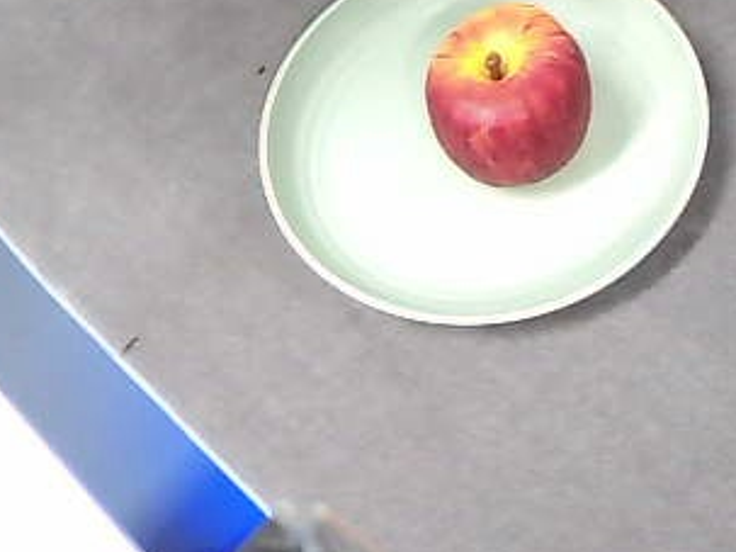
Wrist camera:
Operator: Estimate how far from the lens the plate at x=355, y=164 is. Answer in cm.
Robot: 53.1 centimeters
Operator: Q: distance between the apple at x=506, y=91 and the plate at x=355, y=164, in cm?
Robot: 10.1 centimeters
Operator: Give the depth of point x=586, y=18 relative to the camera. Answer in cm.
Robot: 53.1 centimeters
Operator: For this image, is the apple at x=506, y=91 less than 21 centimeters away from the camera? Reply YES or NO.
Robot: NO
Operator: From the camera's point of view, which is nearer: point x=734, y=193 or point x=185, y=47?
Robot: Point x=734, y=193
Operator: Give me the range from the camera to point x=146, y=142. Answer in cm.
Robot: 55.5 centimeters
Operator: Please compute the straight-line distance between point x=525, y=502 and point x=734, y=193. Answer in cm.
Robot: 16.7 centimeters
